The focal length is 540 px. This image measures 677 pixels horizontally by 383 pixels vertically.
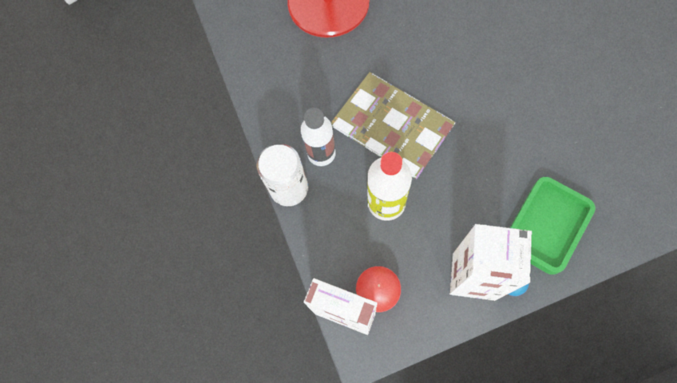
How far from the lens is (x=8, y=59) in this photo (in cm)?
206.0

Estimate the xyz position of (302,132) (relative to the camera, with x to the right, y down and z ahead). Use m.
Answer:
(-0.057, -0.093, 0.840)

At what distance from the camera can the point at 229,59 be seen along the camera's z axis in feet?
3.305

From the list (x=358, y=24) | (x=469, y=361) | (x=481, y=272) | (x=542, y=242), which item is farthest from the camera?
(x=469, y=361)

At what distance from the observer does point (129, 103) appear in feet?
6.477

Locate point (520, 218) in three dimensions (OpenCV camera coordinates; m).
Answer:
(0.293, 0.043, 0.864)

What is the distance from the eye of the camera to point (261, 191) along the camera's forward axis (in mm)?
1841

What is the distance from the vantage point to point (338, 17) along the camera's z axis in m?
1.008

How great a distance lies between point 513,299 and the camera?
33.28 inches

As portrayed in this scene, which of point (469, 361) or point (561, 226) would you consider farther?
point (469, 361)

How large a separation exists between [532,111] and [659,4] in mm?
334

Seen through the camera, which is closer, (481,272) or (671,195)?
(481,272)

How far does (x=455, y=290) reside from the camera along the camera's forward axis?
81.1 cm

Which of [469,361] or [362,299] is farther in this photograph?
[469,361]

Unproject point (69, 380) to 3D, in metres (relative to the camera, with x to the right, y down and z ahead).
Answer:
(-0.842, 0.591, 1.679)

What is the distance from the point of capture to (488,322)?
0.836 metres

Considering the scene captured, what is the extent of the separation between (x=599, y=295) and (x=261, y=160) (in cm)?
133.0

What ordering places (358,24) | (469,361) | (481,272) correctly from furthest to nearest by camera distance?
(469,361)
(358,24)
(481,272)

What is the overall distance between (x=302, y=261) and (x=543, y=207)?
0.408 metres

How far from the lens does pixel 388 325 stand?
84.3cm

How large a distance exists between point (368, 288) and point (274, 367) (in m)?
0.978

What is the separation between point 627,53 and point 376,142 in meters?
0.487

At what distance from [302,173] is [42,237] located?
1.389m
